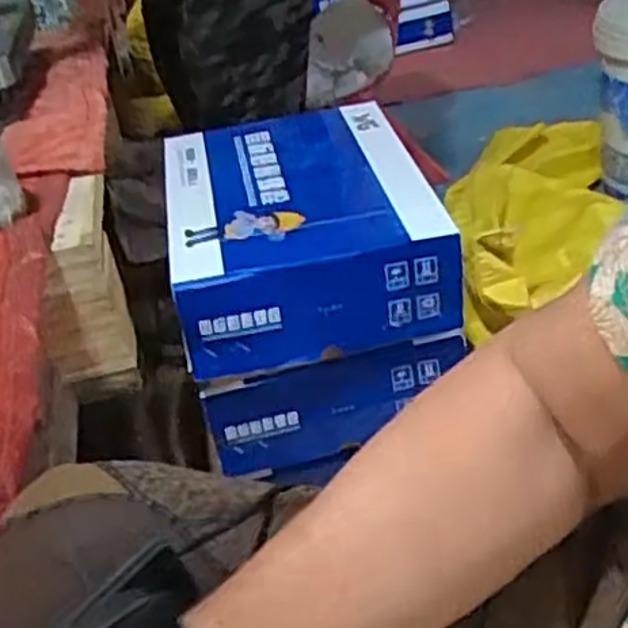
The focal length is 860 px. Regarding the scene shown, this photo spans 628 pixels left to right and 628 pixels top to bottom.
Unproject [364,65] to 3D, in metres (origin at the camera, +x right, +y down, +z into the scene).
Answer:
(0.099, -0.484, 1.704)

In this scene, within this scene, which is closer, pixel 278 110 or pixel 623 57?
pixel 278 110

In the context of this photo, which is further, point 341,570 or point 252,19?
point 252,19

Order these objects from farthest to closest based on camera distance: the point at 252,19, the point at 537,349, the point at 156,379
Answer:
the point at 156,379 > the point at 252,19 > the point at 537,349

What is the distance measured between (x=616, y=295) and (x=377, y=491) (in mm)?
121

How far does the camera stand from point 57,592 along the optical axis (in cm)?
38.8

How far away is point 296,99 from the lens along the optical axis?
1258 millimetres

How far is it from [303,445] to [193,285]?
229 mm

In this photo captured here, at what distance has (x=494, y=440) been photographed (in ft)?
1.161

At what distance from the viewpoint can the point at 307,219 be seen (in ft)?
2.998

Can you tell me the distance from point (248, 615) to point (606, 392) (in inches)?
6.25

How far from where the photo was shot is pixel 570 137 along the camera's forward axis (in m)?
1.777

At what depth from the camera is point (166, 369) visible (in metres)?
1.313

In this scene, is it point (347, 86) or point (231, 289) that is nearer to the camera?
point (231, 289)

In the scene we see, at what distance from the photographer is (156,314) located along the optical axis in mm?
1519

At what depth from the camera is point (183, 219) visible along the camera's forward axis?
933mm

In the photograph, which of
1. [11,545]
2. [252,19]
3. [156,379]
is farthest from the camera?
[156,379]

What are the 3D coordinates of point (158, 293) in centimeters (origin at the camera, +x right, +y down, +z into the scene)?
(-27.5, -3.5, 153.8)

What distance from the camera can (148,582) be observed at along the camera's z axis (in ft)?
1.146

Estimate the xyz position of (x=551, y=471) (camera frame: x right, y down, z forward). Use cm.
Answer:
(10.2, 6.7, 36.5)

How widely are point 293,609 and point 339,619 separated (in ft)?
0.059

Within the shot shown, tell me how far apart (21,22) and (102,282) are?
61.0 cm

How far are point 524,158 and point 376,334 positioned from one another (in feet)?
3.259
